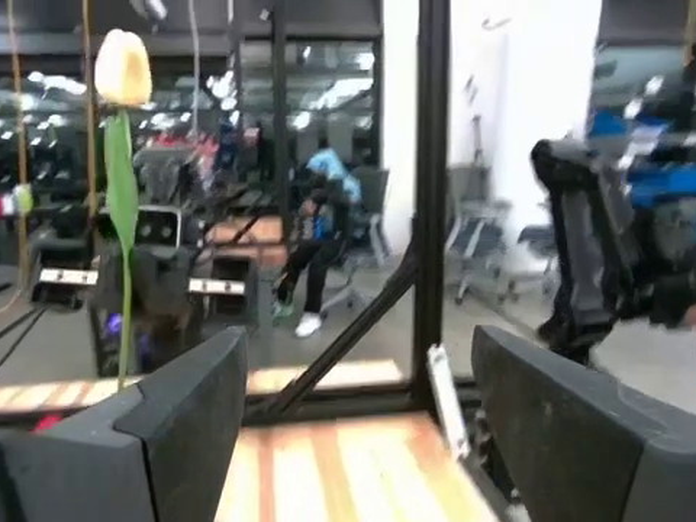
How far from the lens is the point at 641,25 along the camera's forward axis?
4579 millimetres

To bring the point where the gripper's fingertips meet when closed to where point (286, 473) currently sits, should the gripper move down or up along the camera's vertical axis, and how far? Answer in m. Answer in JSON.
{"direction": "down", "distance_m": 0.245}

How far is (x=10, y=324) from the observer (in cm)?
324.8

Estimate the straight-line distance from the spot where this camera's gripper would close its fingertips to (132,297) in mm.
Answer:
308

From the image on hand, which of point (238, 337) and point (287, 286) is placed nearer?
point (238, 337)

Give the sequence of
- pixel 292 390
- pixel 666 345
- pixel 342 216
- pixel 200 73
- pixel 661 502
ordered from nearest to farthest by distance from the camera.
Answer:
pixel 661 502 → pixel 292 390 → pixel 342 216 → pixel 666 345 → pixel 200 73

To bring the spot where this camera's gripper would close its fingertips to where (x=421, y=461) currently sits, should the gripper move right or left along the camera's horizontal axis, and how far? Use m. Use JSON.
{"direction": "right", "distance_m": 0.089}

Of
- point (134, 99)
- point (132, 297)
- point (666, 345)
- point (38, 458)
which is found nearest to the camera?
point (38, 458)

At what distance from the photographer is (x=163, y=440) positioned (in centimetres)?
6.0

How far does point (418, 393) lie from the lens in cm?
71.9

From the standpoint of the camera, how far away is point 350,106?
4.576m

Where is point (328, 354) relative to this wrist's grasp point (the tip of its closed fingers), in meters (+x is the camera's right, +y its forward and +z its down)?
(-0.033, 0.561, 0.113)

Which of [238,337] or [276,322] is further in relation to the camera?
[276,322]

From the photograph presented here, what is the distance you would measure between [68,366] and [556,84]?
14.755 ft

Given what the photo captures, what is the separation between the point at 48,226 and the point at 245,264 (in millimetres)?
4160

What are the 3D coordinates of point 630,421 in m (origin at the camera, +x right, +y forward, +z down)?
(0.038, 0.064, 0.022)

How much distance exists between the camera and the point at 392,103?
4.585 metres

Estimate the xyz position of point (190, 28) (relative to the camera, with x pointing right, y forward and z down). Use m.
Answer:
(-1.422, 4.158, -2.102)

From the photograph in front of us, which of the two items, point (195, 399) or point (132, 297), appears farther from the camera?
point (132, 297)

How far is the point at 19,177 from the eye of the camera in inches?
162.30

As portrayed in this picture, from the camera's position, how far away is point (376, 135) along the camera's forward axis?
15.244 ft

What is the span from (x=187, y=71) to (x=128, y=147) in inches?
175.60

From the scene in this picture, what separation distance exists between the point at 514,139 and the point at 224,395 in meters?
4.759

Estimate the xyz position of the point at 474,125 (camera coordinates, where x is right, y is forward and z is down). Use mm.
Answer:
(1188, 4494, -1276)

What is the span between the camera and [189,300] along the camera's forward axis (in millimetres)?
400

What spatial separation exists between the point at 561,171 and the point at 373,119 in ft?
13.461
